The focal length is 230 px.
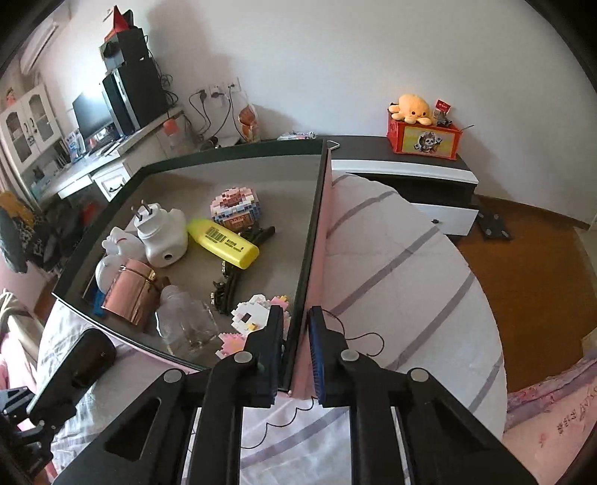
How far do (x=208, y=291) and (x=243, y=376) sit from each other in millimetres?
125

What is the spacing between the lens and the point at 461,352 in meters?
0.121

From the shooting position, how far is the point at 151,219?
0.586 feet

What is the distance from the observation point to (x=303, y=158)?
243 mm

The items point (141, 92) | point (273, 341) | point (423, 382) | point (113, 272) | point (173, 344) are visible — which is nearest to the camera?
point (423, 382)

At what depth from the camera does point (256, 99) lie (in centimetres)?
95.2

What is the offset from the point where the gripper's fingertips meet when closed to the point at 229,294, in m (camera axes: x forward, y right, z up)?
(0.040, -0.050, 0.007)

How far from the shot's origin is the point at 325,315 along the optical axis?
6.35 inches

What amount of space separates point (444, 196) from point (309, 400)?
1034 mm

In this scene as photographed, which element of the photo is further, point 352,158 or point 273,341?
point 352,158

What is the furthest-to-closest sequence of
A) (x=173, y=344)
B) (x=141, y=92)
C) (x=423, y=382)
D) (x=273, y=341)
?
1. (x=141, y=92)
2. (x=173, y=344)
3. (x=273, y=341)
4. (x=423, y=382)

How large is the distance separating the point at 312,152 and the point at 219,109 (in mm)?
1085

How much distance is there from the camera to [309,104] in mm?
950

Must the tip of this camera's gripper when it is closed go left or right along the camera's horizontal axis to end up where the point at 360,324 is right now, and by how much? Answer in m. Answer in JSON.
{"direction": "right", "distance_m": 0.045}

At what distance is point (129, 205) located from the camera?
0.260 meters

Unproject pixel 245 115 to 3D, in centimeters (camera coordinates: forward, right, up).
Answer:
(94.6, -23.3, 67.8)

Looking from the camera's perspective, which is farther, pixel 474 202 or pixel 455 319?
pixel 474 202

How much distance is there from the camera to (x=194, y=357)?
5.25 inches

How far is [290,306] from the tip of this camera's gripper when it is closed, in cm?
3.5

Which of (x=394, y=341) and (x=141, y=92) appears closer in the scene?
(x=394, y=341)

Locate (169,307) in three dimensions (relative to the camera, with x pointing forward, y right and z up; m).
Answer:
(0.143, -0.088, -0.036)

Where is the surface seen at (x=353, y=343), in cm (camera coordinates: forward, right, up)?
(14.4, 4.0, -5.9)

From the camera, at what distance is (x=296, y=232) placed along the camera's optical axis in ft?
0.700

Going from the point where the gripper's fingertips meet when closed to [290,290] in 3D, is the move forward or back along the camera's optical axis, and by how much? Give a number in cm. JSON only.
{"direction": "forward", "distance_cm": 4.5}

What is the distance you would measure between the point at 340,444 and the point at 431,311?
0.113 meters

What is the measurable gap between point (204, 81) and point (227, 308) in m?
1.249

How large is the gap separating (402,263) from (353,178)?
0.133m
